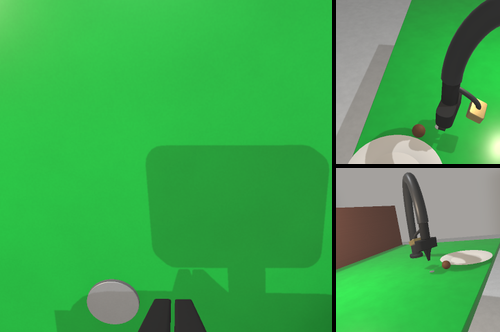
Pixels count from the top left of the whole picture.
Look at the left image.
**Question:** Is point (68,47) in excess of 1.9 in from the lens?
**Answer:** yep

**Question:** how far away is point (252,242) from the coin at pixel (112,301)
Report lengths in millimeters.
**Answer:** 63 mm

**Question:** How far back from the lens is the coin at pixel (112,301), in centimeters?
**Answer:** 14.8 cm

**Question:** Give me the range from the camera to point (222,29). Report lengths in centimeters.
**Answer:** 11.2 cm

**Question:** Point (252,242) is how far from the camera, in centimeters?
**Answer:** 13.7 cm

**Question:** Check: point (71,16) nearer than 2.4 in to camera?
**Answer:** nope

